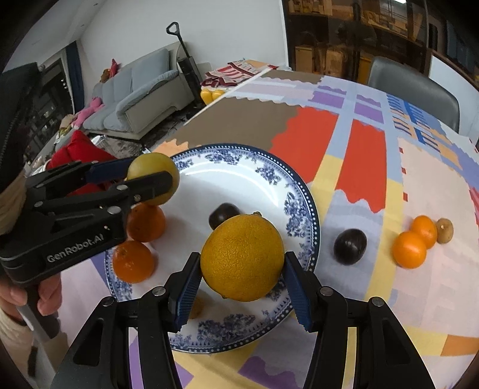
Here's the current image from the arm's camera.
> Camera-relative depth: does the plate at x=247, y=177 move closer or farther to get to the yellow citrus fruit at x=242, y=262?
closer
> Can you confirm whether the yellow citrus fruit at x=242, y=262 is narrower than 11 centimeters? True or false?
true
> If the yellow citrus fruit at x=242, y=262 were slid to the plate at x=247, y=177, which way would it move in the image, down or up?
up
